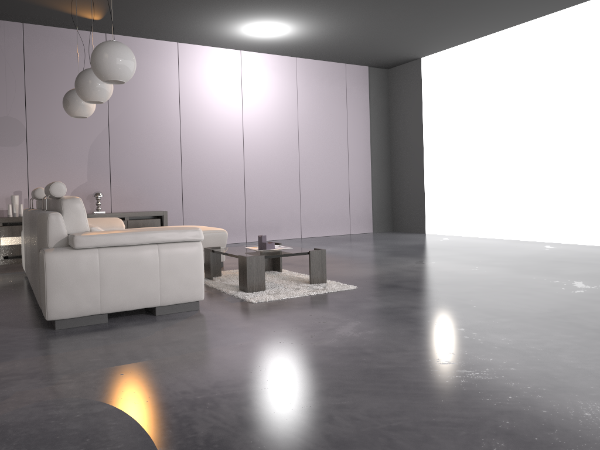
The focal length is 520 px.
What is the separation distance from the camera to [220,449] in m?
1.50

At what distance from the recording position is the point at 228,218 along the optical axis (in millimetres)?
7967

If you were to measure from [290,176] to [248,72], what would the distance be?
1.79m

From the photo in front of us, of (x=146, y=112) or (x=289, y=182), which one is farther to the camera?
(x=289, y=182)

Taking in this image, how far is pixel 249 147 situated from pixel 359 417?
6.72 metres

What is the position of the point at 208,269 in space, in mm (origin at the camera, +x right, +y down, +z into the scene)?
(-791, 607, 4508)

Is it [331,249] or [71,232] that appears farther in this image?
[331,249]

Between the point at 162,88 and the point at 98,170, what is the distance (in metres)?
1.49

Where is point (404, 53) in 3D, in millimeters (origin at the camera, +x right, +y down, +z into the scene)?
(1711, -2397, 8537)

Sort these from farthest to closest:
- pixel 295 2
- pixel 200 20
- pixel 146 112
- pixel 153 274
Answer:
pixel 146 112 > pixel 200 20 > pixel 295 2 > pixel 153 274

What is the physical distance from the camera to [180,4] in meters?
6.11

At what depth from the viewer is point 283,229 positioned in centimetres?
845

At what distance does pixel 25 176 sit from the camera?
658 cm

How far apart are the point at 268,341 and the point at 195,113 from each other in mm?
5666

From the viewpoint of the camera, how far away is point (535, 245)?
6.61 metres

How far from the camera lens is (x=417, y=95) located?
8.97 m

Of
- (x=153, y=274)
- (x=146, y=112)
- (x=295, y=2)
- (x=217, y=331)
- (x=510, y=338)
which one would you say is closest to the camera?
(x=510, y=338)

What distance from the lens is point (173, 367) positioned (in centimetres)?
224

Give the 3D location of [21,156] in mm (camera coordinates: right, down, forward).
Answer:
(-3521, -546, 6560)

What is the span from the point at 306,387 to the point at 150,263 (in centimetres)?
156

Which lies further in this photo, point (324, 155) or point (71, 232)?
point (324, 155)

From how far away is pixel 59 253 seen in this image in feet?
9.63

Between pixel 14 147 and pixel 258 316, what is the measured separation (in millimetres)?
4946
